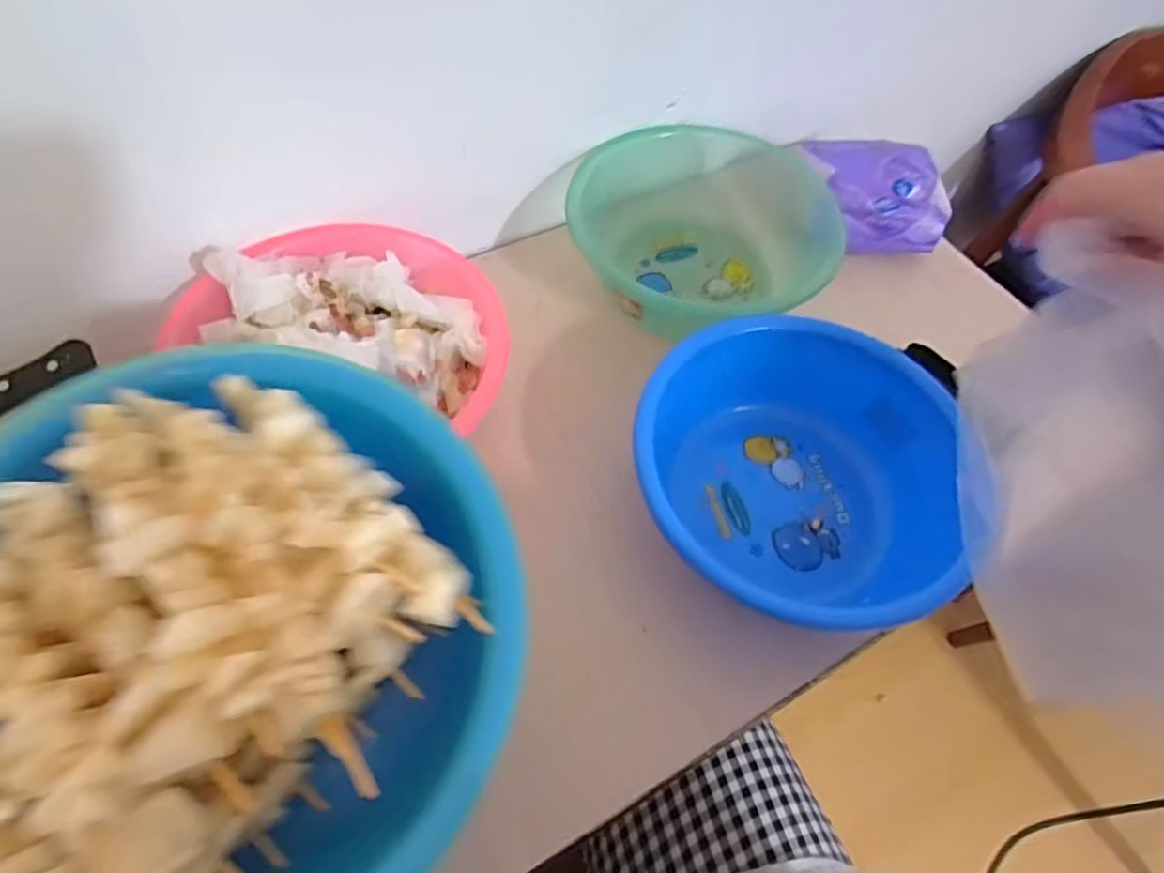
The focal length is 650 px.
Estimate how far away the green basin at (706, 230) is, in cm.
58.1
